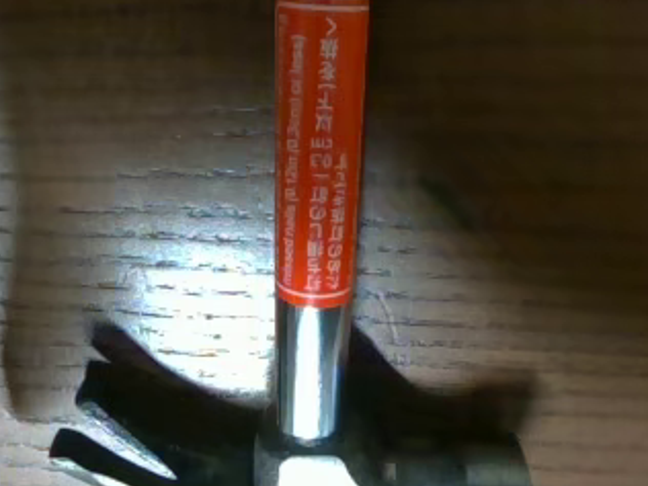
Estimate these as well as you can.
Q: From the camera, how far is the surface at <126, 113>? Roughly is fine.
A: 8 cm
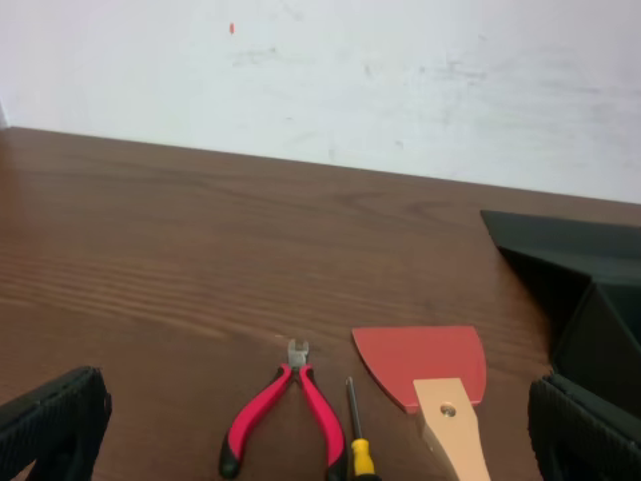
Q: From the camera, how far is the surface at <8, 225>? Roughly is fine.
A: 44 cm
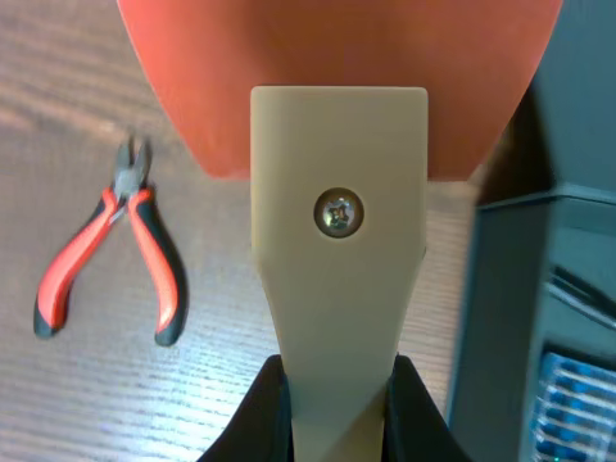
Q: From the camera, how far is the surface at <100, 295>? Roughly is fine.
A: 23 cm
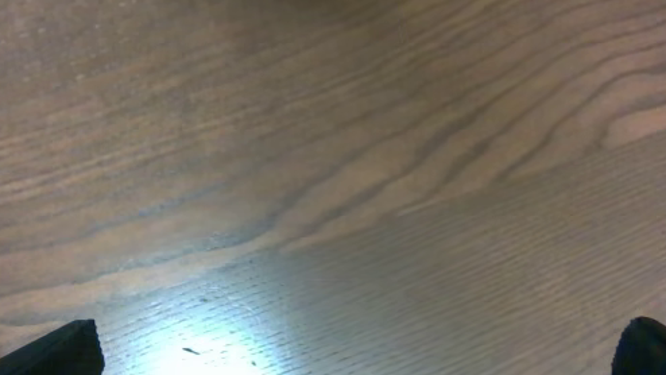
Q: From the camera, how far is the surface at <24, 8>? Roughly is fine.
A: 23 cm
